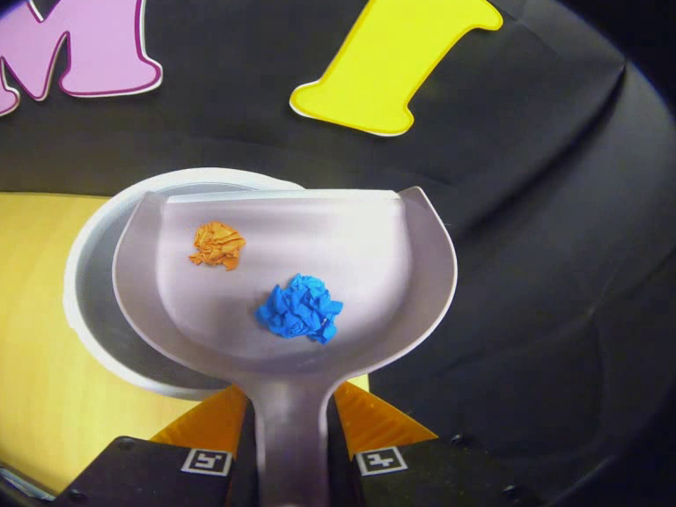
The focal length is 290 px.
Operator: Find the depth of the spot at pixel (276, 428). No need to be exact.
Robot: Roughly 0.09 metres.
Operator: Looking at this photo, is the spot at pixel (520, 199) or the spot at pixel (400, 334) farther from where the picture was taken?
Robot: The spot at pixel (520, 199).
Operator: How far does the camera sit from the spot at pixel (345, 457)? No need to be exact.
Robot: Roughly 0.07 metres.
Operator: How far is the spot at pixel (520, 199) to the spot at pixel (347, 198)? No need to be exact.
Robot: Roughly 0.41 metres.
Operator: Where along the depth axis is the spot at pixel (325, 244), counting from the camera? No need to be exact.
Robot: Roughly 0.19 metres.
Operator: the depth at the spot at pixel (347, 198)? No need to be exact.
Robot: Roughly 0.20 metres.
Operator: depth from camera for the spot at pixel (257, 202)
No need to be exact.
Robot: Roughly 0.19 metres.
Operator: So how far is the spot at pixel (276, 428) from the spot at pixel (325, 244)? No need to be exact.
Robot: Roughly 0.13 metres.
